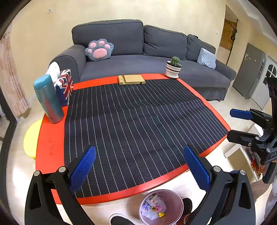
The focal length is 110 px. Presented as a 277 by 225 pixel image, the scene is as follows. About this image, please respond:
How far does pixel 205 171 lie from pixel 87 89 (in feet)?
1.638

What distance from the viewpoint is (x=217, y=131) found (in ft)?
1.081

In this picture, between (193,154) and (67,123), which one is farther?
(67,123)

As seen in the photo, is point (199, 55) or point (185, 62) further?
point (199, 55)

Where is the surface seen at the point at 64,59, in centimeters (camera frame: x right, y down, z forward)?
(-47.0, -36.2, 46.7)

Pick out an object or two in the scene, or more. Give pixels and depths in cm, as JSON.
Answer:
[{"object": "red worktop", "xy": [50, 138], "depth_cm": 23.9}]

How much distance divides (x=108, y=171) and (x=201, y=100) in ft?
1.676

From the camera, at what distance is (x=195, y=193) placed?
53.5 cm

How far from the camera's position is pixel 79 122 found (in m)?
0.290

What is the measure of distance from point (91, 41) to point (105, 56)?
0.230 meters

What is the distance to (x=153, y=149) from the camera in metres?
0.265

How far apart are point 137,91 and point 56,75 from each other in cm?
36.2

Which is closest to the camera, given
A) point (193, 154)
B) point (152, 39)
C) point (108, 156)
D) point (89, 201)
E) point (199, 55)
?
point (193, 154)

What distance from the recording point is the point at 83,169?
78 millimetres

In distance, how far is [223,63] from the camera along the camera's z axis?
1.226 meters

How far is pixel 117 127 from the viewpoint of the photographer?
301 mm

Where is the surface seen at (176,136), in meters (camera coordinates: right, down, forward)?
(0.108, 0.058, 0.299)

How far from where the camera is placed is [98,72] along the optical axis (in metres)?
0.656
